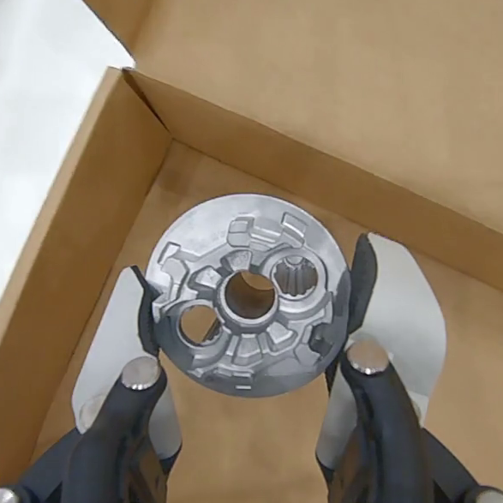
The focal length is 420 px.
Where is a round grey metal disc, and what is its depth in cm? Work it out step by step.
Pixel: (268, 345)
Endpoints: (234, 195), (267, 395)
Size in the image = √((267 − 234)² + (395 − 195)²) = 203 px
True size ≈ 5.4 cm
Distance from the camera = focal length × true size ÷ size in the image = 420 × 5.4 ÷ 203 = 11.2 cm
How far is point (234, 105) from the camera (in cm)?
13.9
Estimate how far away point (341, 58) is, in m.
0.132
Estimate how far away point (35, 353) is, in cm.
17.0
